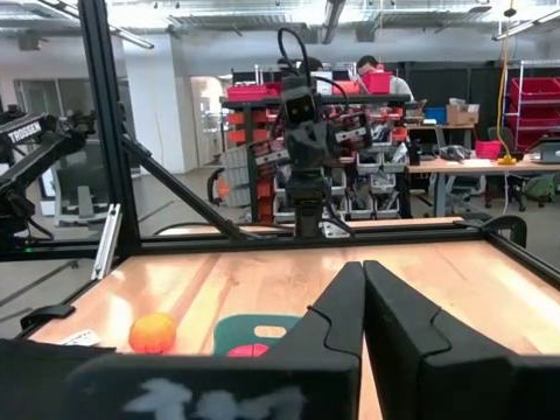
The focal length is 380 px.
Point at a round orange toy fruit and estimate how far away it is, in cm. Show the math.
Position in the image: (152, 337)
Opposite edges: (130, 333), (175, 333)
Span in the image = 175 - 130 = 45 px
Actual span ~ 4.9 cm
Distance = focal length * actual span / span in the image = 380 * 4.9 / 45 = 41.4 cm
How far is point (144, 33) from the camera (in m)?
4.764
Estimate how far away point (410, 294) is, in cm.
8.0
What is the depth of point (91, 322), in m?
0.498
